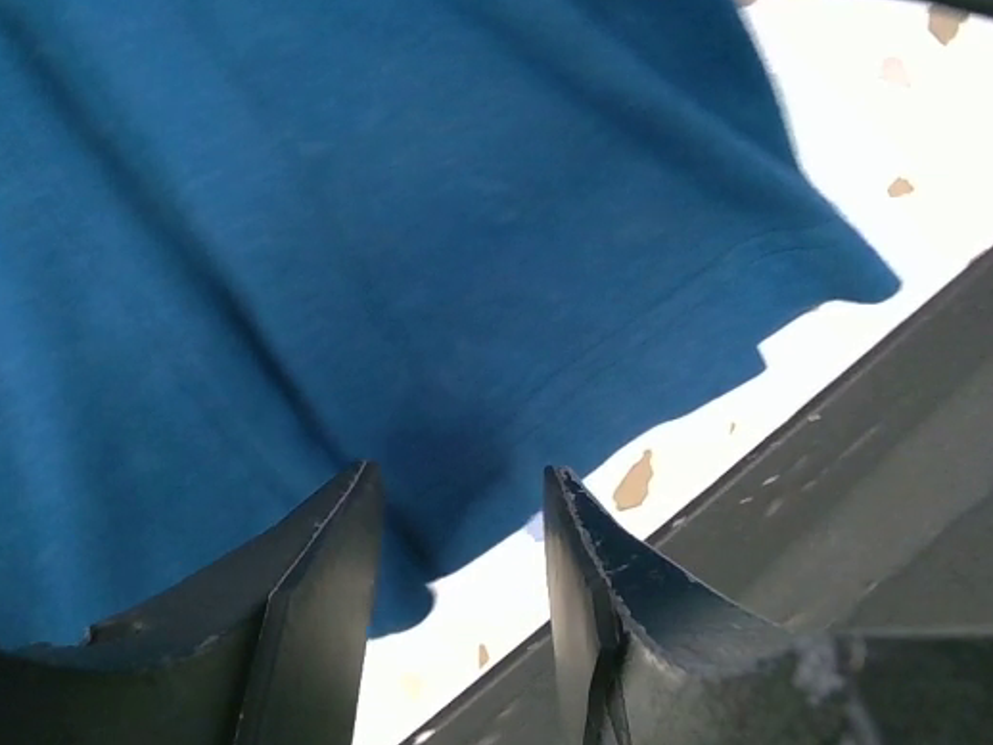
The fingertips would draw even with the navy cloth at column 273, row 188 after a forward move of 4.3cm.
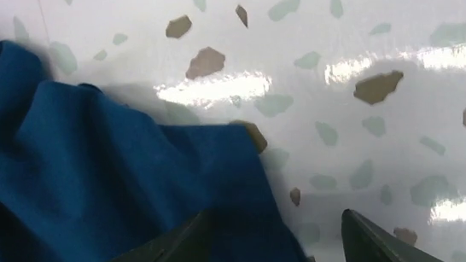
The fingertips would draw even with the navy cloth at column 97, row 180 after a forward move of 0.9cm.
